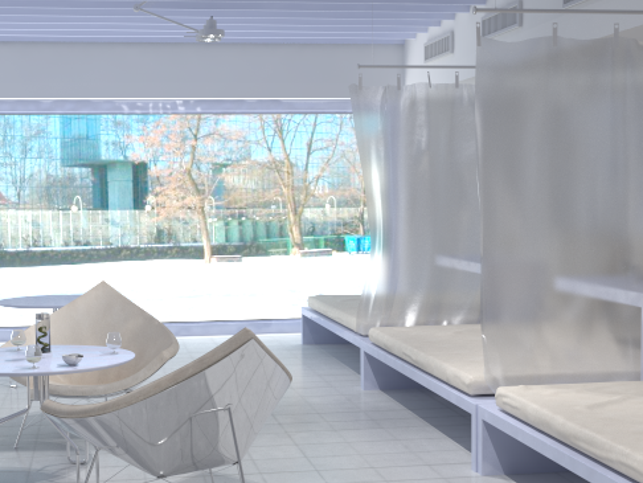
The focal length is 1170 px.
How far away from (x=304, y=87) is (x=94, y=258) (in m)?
2.93

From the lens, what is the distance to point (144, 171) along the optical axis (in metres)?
11.5

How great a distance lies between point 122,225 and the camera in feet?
37.5

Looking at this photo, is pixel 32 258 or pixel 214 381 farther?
pixel 32 258

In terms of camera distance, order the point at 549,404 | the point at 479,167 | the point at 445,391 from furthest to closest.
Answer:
the point at 445,391, the point at 479,167, the point at 549,404

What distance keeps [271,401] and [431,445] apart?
5.04 ft

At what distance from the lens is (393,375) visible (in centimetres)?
720

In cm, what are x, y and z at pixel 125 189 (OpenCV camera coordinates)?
(-192, -50, 1142)

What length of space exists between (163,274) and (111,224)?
0.71 metres

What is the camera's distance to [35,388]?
489cm

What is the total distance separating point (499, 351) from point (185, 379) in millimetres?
1632

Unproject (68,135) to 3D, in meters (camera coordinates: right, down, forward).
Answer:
(-2.45, -1.02, 11.30)

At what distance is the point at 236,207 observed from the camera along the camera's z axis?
1164 cm

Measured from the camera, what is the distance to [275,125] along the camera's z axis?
38.3 ft

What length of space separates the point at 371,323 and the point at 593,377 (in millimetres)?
2247

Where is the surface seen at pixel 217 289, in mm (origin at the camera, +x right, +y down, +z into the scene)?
(-1035, 475, 11632)

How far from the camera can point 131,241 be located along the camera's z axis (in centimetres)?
1146

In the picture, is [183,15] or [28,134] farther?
[28,134]

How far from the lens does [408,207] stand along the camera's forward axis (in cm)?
725

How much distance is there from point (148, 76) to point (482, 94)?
17.0 feet

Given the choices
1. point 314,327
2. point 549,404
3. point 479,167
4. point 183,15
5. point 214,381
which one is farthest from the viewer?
point 314,327

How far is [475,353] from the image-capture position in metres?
5.85

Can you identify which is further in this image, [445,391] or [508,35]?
[508,35]
